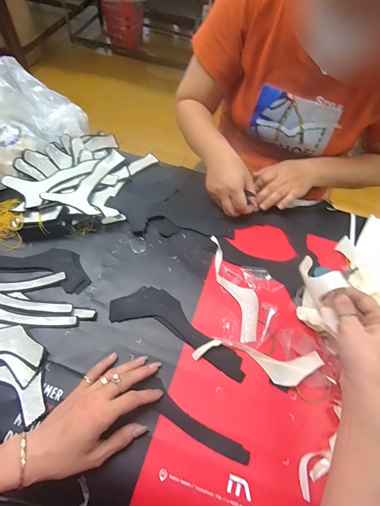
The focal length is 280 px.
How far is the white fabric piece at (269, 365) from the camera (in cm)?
37.8
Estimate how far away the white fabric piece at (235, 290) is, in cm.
43.8
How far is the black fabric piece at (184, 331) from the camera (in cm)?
40.0
